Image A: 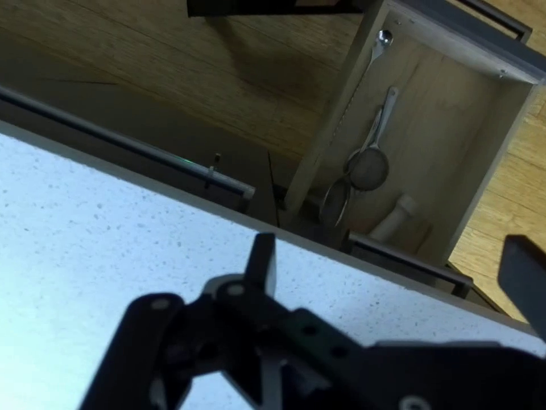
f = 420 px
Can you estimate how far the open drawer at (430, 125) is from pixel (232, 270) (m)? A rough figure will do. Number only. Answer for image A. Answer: 0.45
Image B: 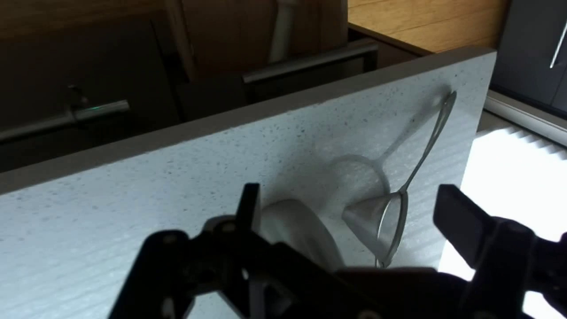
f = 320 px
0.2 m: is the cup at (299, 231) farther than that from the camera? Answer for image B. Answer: yes
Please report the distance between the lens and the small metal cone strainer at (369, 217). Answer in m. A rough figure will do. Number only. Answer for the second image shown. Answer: 0.40
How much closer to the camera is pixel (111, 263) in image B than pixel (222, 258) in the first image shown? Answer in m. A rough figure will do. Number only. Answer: 0.07
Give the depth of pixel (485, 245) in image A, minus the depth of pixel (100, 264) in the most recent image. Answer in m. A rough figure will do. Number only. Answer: 1.03
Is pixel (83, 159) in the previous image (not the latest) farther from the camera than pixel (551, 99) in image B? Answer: no
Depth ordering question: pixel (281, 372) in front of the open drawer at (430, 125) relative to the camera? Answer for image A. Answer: yes
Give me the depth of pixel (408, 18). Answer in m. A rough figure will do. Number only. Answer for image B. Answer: 1.37
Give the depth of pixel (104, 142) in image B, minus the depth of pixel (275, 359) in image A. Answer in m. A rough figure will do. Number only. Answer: 0.22
